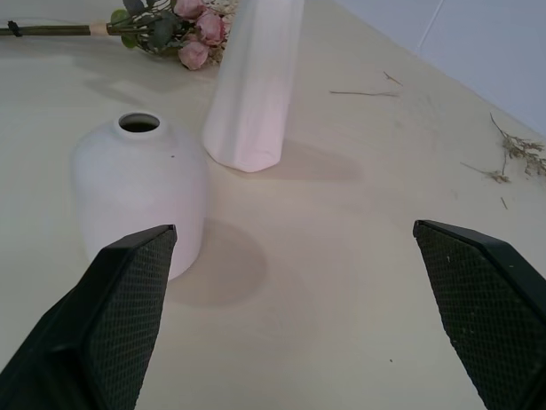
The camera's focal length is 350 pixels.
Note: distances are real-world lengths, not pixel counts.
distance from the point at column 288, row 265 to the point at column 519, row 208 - 29 cm
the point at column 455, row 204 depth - 36 cm
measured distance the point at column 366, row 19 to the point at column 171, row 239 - 88 cm
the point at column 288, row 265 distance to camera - 25 cm
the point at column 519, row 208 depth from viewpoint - 38 cm
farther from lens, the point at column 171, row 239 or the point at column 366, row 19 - The point at column 366, row 19
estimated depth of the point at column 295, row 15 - 24 cm
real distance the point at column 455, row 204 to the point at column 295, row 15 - 25 cm
